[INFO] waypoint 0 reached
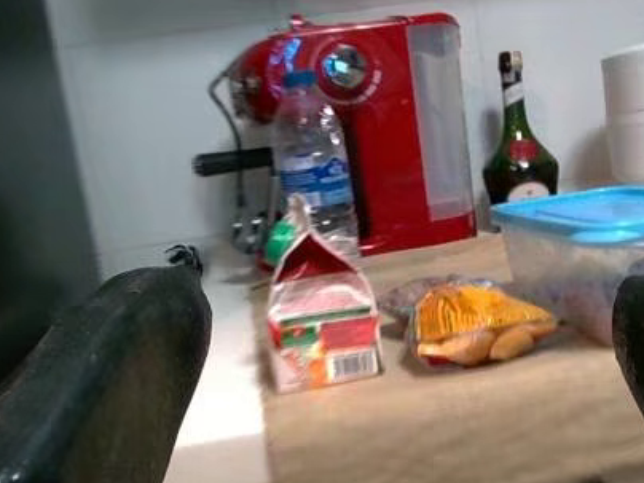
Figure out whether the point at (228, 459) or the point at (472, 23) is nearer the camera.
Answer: the point at (228, 459)
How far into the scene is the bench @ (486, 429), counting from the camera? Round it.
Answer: 14 inches
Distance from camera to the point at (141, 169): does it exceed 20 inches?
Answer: yes
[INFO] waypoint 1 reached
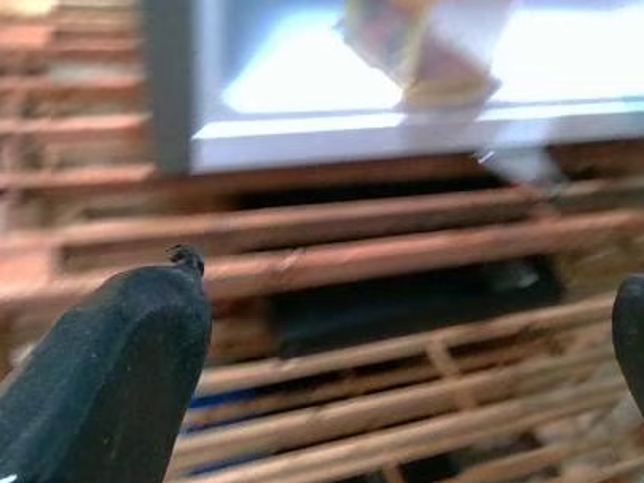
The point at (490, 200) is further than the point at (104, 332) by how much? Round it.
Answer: 11 inches
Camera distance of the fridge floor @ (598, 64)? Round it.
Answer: 15 inches
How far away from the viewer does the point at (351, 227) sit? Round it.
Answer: 13 inches
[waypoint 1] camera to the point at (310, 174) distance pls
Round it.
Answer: 14 inches
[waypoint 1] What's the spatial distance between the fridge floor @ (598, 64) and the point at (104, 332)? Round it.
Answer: 16 inches
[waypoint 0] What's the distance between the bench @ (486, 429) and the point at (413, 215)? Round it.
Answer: 15 inches
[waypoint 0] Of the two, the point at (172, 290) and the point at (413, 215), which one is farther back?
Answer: the point at (413, 215)
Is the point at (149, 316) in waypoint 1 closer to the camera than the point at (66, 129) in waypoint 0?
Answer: yes
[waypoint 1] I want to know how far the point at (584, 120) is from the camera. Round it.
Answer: 15 inches
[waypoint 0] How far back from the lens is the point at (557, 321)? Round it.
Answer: 15 inches
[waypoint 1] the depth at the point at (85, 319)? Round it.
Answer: 3 inches
